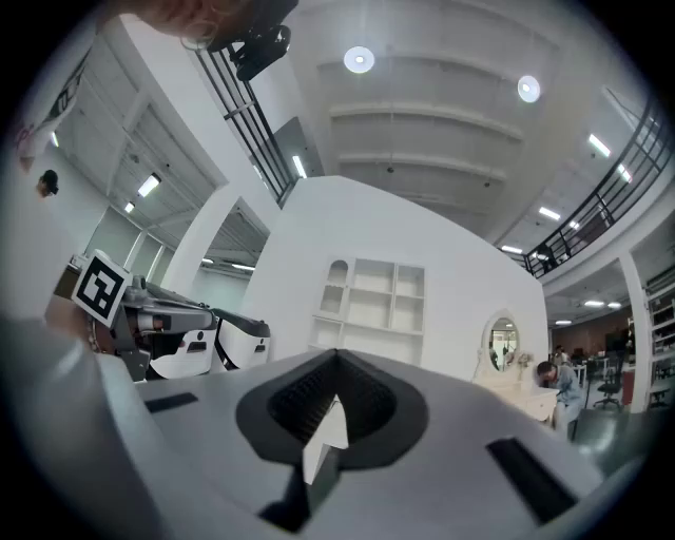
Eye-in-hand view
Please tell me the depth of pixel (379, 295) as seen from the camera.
about 148.6cm
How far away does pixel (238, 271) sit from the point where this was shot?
about 441.3cm
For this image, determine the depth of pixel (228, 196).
about 152.6cm
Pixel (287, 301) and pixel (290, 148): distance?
about 468.6cm
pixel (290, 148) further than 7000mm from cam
no
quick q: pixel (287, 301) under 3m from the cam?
yes
